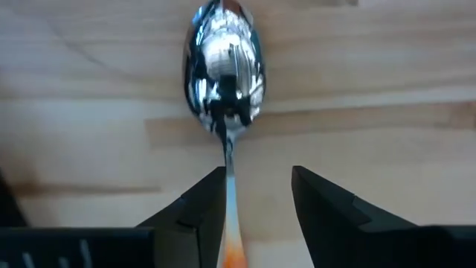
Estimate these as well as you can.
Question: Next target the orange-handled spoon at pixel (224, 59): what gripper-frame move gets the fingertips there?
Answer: 0.016 metres to the left / 0.051 metres up / 0.001 metres forward.

